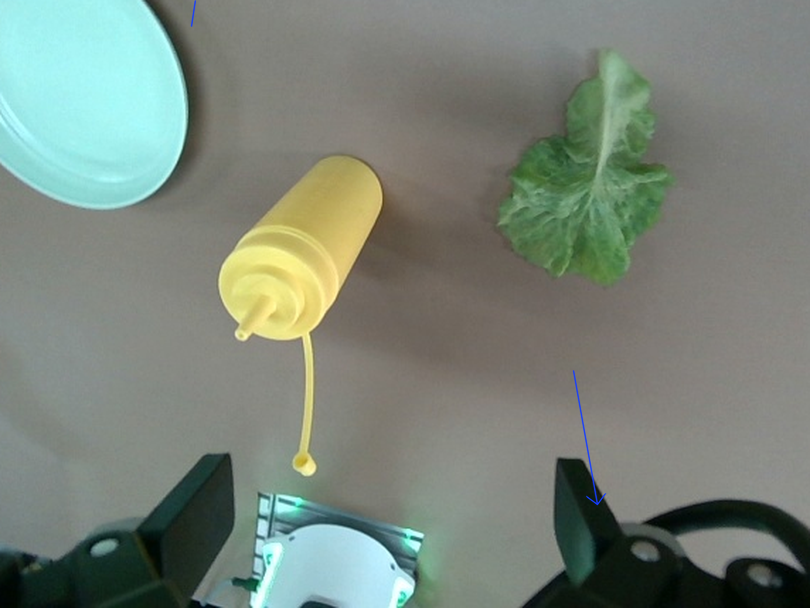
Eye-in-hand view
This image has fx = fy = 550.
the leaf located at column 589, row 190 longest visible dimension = 150 millimetres
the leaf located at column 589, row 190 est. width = 104 millimetres
